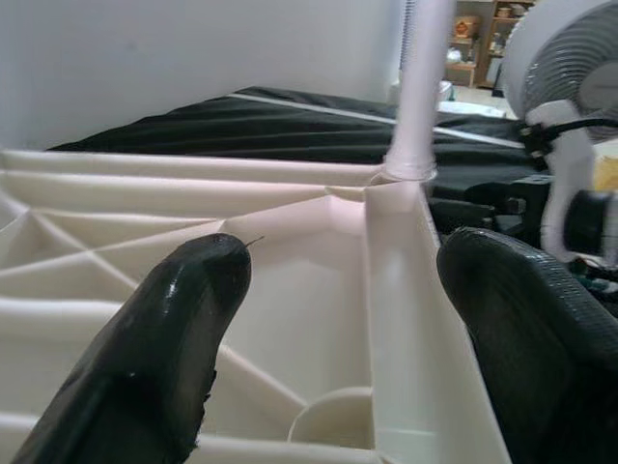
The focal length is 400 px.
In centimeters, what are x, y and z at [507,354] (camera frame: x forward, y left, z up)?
(7.3, -3.7, -2.3)

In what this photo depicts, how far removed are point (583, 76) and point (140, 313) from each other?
515mm

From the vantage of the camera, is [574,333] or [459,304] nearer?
[574,333]

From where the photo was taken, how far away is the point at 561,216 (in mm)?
306

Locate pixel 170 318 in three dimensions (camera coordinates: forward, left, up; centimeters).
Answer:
(6.3, 2.3, -1.4)

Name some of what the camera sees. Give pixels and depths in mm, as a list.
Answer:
- white fan (569, 87): 428 mm

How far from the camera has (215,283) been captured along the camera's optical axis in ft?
0.262

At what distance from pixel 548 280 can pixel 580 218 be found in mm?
283

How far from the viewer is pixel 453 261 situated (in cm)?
9.7

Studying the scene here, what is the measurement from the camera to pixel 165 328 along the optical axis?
0.062 metres

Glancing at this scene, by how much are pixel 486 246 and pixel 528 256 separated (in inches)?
0.43

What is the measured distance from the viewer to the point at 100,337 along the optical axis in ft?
0.203

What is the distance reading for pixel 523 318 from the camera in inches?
2.71

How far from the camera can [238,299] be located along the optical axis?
0.095 m

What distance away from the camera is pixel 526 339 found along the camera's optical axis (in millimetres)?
67
